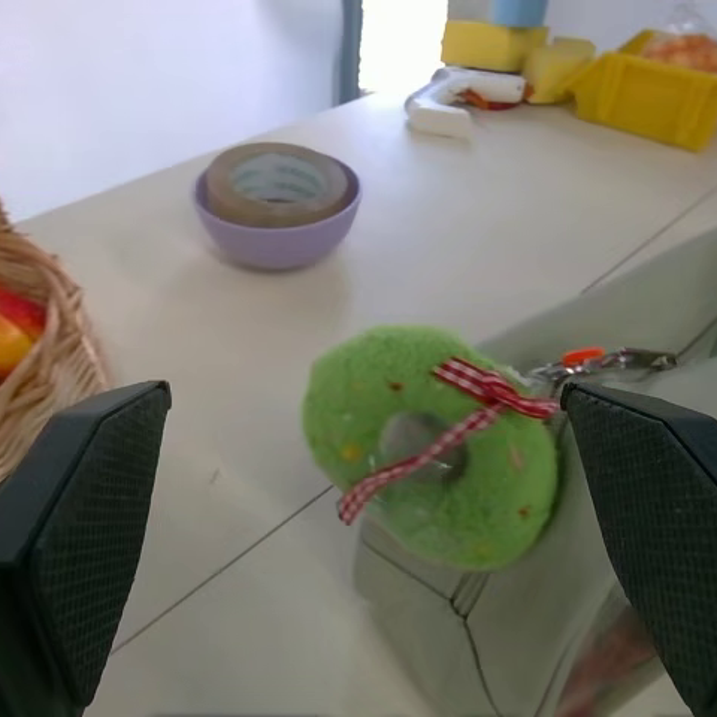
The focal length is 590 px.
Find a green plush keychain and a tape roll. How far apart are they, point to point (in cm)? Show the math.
Green plush keychain: at (472, 516), depth ≈ 15.0 cm
Tape roll: at (266, 185), depth ≈ 48.2 cm
Gap across the image ≈ 19.9 cm
Depth gap = 48.2 - 15.0 = 33.2 cm
Distance = sqrt(gap across the image^2 + depth gap^2) = sqrt(19.9^2 + 33.2^2) = 38.7 cm
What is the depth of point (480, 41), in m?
0.734
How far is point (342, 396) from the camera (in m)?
0.157
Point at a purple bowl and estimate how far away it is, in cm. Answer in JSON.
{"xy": [290, 247], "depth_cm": 43.3}
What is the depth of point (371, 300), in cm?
44.2
